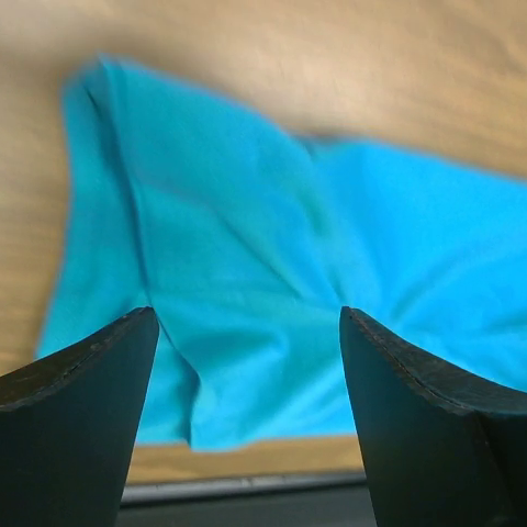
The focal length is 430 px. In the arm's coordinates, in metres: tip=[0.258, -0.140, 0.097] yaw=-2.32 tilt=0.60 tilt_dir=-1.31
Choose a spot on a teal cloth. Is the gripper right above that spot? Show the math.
Teal cloth: at (231, 224)
Going straight down, the gripper lands at: (196, 243)
Error right in the image ≈ 0.018 m
Error up in the image ≈ 0.009 m
Image right, in the arm's axes = (cos(yaw), sin(yaw)) = (cos(-2.32), sin(-2.32)) = (-0.681, -0.732)
Image up, in the arm's axes = (-sin(yaw), cos(yaw)) = (0.732, -0.681)
Move = error right × image right + error up × image up = 0.018 × (-0.681, -0.732) + 0.009 × (0.732, -0.681) = (-0.006, -0.019) m
Target = tip + move = (0.258, -0.140) + (-0.006, -0.019) = (0.252, -0.159) m
Distance to move = √((-0.006)² + (-0.019)²) = 0.01992 m
Lined up (within 0.02 m)? 0.01992 < 0.02, so yes
